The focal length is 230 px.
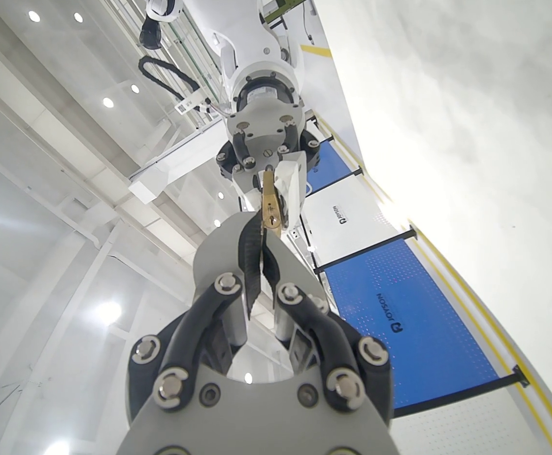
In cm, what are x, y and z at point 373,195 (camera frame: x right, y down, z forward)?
(131.9, -43.9, 320.6)

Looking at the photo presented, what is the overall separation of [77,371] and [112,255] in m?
1.549

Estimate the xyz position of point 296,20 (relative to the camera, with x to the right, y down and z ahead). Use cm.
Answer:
(28.3, -276.4, 302.4)

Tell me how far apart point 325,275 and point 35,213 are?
3.609 meters

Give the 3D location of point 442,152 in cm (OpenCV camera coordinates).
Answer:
(23.2, -10.5, 32.6)

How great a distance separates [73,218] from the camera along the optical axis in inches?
122.12

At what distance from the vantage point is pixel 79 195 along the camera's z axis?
3.321 meters

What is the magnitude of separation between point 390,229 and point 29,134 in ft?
16.159

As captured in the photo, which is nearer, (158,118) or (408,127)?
(408,127)

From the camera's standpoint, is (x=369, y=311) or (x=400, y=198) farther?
(x=369, y=311)

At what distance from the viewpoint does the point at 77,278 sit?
277.1 cm

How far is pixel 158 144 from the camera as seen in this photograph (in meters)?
4.951

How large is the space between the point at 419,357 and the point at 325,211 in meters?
2.071

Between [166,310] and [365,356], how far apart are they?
4.513 metres

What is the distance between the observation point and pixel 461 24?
19.7cm

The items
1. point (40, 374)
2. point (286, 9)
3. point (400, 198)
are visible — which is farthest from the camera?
point (40, 374)

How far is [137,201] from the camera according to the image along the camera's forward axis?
3950 millimetres

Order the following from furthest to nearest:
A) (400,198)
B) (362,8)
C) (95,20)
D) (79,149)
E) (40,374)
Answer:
(95,20)
(79,149)
(40,374)
(400,198)
(362,8)

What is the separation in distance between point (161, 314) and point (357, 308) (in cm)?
320.1

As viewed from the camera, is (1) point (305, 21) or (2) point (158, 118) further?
(2) point (158, 118)

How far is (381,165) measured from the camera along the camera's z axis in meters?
0.600

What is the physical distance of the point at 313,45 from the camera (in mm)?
2971

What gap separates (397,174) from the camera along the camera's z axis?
0.525 meters
